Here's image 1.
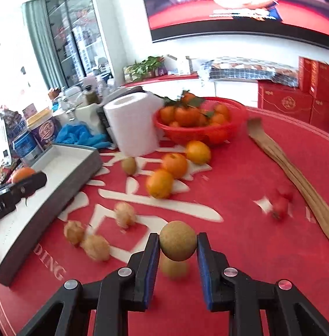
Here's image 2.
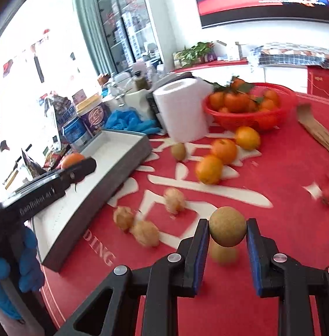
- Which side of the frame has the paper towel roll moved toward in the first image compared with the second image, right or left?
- Left
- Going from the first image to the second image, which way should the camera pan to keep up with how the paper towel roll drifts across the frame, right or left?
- Right
